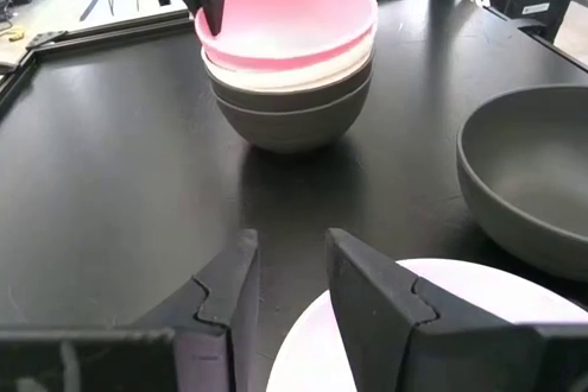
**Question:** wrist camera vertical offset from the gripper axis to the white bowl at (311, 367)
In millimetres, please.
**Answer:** down: 94 mm

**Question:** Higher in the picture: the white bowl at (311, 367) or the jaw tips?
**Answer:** the jaw tips

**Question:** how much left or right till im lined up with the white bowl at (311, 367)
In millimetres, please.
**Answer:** right: 16 mm

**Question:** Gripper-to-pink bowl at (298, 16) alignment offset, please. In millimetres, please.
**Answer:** right: 27 mm, up: 80 mm

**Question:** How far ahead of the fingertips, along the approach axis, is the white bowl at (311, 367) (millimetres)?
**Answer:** 49 mm

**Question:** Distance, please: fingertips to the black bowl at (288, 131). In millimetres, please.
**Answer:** 217 mm

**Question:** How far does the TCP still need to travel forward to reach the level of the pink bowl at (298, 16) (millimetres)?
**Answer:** 306 mm

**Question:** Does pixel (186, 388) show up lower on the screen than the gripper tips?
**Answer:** yes

